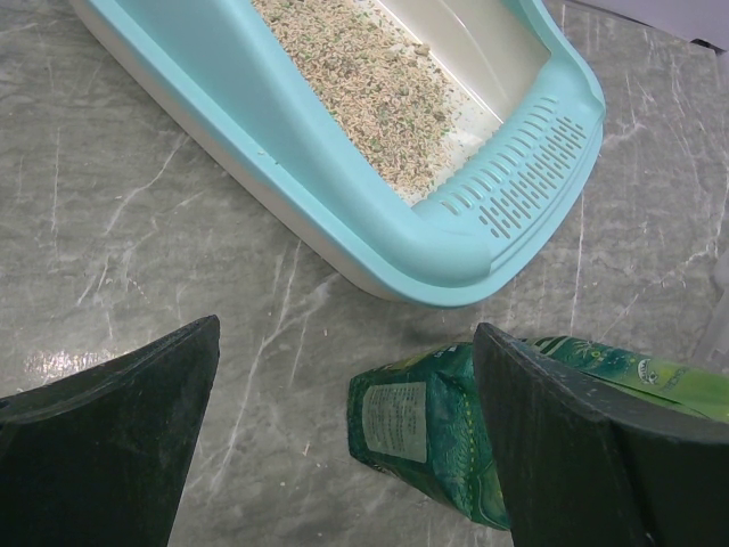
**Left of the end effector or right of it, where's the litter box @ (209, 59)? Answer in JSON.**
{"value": "left"}

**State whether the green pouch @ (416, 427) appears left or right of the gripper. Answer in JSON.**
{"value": "right"}

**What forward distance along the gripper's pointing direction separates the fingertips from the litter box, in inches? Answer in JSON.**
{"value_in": 7.6}

